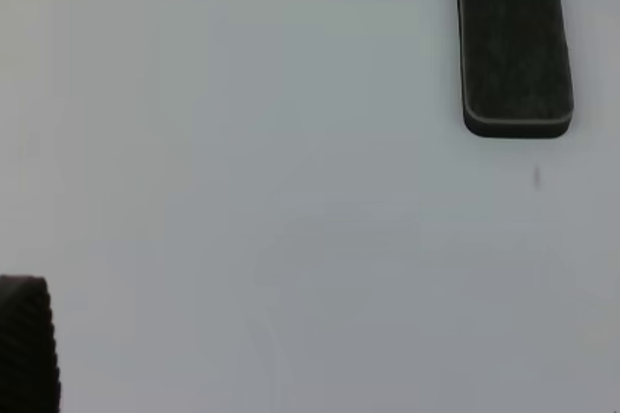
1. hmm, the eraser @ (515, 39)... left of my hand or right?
The answer is right.
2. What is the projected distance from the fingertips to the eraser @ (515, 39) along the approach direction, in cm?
About 30.9 centimetres along the axis.
